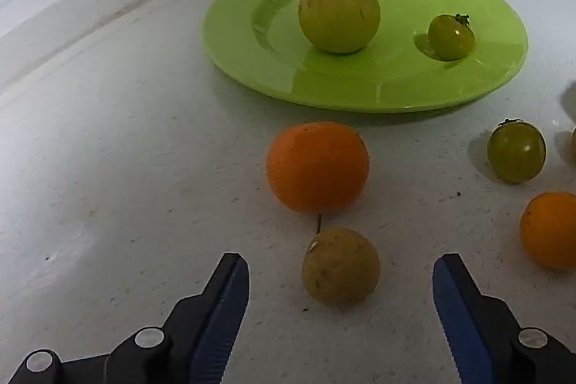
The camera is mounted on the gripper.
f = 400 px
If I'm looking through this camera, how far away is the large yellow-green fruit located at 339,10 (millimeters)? It's about 214 millimeters away.
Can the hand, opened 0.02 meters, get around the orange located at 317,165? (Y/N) N.
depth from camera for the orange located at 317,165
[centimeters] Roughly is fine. Close to 15 centimeters.
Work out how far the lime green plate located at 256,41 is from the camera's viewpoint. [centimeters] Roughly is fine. It's 24 centimeters away.
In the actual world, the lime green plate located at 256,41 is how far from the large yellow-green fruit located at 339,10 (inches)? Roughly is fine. Just about 2 inches.
